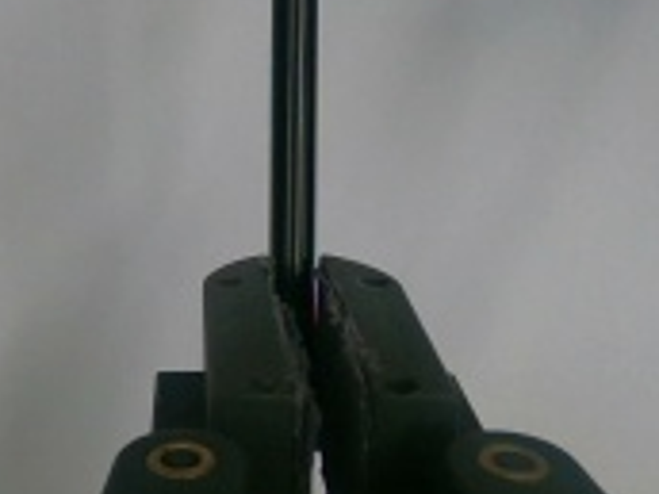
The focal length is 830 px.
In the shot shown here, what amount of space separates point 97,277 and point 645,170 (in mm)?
122

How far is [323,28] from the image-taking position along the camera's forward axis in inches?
7.46

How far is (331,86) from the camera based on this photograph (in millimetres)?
186

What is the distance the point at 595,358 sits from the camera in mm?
181

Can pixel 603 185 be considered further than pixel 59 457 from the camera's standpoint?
Yes

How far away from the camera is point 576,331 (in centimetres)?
18.2

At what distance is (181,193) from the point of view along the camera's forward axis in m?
0.174

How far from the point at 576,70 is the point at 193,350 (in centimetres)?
10.7

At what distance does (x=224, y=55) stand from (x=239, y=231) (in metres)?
0.040

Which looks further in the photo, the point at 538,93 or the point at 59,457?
the point at 538,93

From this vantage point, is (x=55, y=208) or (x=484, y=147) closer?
(x=55, y=208)

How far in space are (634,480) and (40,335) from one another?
0.124m

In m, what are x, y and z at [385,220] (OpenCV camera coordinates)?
(0.011, -0.006, 0.180)

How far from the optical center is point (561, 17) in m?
0.201

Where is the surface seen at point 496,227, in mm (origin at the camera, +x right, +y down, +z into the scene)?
(35, -4, 185)

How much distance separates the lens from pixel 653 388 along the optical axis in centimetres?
18.2

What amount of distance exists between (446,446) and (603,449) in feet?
0.379

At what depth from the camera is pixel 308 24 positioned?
93mm

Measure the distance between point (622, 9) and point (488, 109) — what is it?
42 mm

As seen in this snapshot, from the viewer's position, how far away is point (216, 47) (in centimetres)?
18.4

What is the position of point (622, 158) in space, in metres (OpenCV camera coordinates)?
(0.064, -0.019, 0.194)
